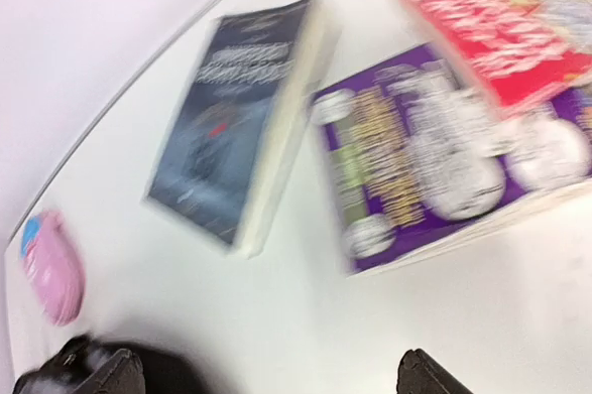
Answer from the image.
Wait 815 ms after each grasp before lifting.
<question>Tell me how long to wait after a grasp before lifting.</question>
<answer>815 ms</answer>
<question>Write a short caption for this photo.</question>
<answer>Blurry gripper view of a white surface</answer>
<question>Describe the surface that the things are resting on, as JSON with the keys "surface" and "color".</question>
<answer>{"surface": "smooth, flat surface", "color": "white"}</answer>
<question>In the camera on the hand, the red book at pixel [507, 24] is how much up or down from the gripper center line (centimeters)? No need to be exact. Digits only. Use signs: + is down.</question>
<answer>-11</answer>
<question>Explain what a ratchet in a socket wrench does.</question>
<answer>It lets the handle swing back freely while turning the fastener in only one direction.</answer>
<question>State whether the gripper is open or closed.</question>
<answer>Open</answer>
